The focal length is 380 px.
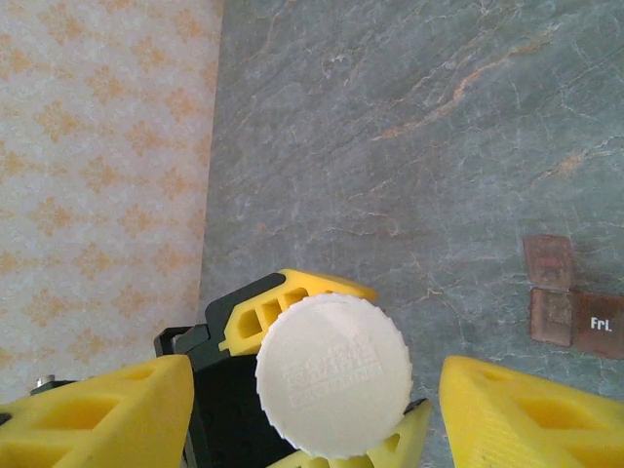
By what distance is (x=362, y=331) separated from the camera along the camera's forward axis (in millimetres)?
106

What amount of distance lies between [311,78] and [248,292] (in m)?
0.378

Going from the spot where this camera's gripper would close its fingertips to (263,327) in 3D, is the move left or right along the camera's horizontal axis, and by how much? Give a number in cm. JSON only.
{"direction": "left", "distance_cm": 2.2}

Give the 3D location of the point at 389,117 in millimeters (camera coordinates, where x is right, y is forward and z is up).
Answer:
(75, 390, 116)

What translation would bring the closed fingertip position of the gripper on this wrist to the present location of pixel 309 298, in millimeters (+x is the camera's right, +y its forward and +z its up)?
(-2, 20, 15)

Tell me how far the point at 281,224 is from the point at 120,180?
1.036 ft

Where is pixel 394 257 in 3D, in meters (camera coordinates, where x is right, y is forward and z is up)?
(0.078, 0.382, -0.027)

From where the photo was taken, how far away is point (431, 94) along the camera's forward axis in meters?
0.356

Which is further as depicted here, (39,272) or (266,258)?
(39,272)

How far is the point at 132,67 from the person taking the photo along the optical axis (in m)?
0.628

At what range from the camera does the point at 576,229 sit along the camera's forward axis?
0.884ft

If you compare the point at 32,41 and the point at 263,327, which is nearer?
the point at 263,327

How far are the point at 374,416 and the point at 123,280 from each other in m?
0.656

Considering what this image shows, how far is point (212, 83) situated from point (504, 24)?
1.827ft

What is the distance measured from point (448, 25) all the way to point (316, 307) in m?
0.337

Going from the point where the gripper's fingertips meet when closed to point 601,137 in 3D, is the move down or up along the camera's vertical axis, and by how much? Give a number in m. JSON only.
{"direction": "up", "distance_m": 0.099}

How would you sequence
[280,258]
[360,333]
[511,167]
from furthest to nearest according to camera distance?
[280,258] > [511,167] > [360,333]

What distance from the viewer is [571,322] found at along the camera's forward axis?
0.251 m

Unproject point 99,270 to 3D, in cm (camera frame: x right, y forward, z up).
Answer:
(-35.9, 62.8, -6.6)

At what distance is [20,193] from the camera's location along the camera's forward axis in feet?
1.791

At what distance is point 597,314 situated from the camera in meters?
0.241

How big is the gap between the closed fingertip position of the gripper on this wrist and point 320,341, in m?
0.014

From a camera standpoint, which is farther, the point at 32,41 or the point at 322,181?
the point at 32,41

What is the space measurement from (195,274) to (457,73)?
590 millimetres

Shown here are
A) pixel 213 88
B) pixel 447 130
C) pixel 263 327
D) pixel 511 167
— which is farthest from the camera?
pixel 213 88

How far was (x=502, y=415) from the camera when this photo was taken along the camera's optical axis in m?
0.064

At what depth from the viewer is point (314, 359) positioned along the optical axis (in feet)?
0.343
